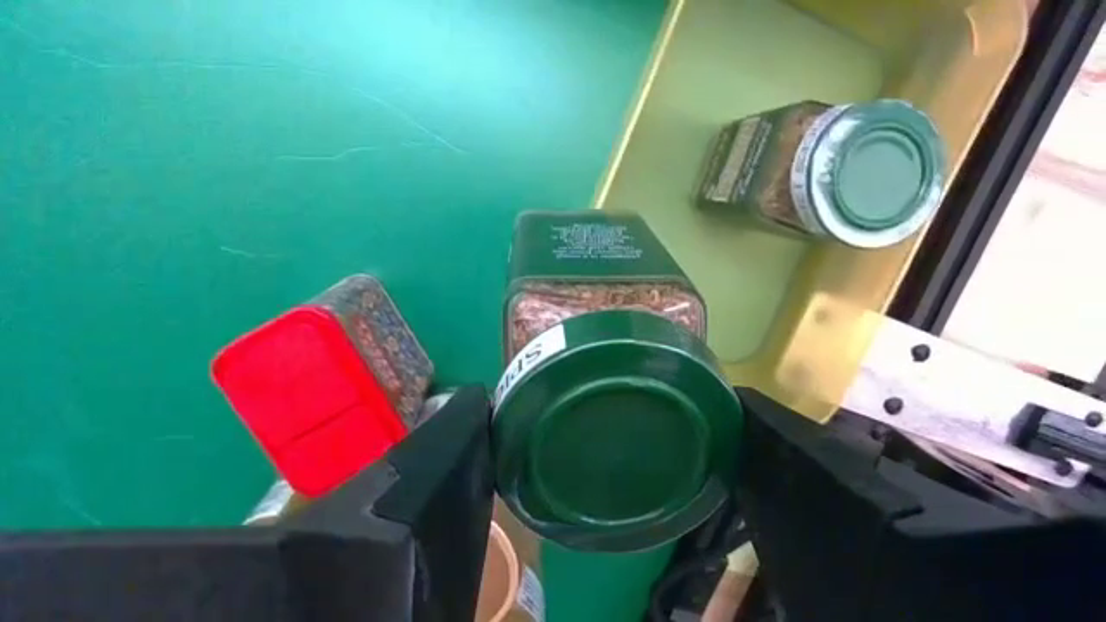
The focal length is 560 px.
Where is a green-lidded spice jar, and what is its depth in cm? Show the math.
Location: (832, 170)
Edge pixels: (810, 233), (842, 106)
Apparent size = sqrt((842 - 810)**2 + (233 - 106)**2) = 131 px
Real size ~ 4.0 cm
Depth = focal length * real size / apparent size = 560 * 4.0 / 131 = 17.1 cm
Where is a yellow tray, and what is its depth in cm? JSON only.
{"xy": [750, 54], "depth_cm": 27.0}
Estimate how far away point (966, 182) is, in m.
0.29
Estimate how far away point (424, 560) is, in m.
0.06
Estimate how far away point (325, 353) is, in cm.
19.6
